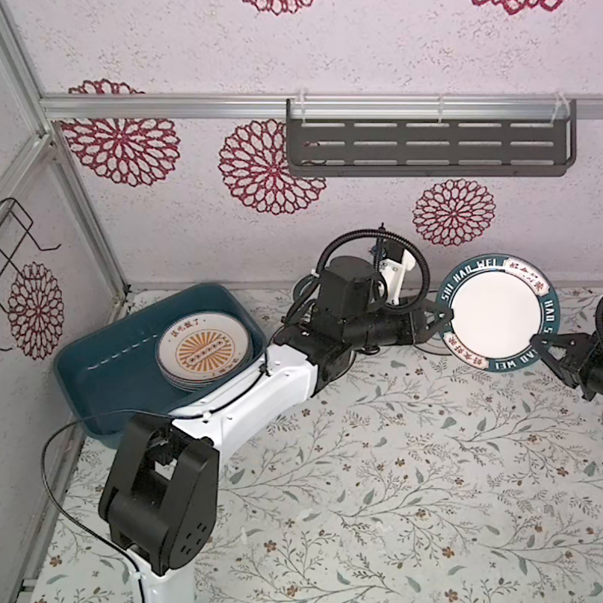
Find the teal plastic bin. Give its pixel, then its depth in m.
(152, 361), 1.052 m
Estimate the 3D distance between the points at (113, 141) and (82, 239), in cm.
23.2
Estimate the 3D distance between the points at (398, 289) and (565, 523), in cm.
48.3
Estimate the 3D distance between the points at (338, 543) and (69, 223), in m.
0.806
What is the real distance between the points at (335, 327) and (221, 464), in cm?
23.4
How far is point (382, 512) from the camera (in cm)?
91.5
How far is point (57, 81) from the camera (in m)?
0.933
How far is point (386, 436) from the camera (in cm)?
100.9
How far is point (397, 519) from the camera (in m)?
0.905
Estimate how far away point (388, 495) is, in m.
0.929
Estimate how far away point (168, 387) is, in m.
1.043
